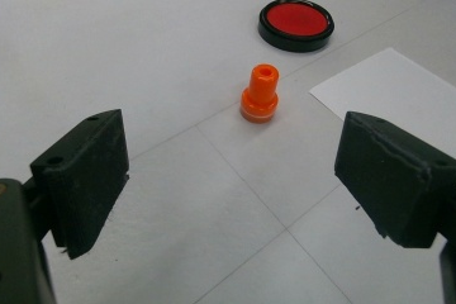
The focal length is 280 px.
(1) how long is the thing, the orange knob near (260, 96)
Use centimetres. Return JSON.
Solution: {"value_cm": 3.9}
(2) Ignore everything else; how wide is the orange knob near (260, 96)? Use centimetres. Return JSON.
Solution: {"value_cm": 2.3}
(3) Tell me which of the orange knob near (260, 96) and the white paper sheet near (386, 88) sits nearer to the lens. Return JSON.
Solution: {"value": "orange knob"}
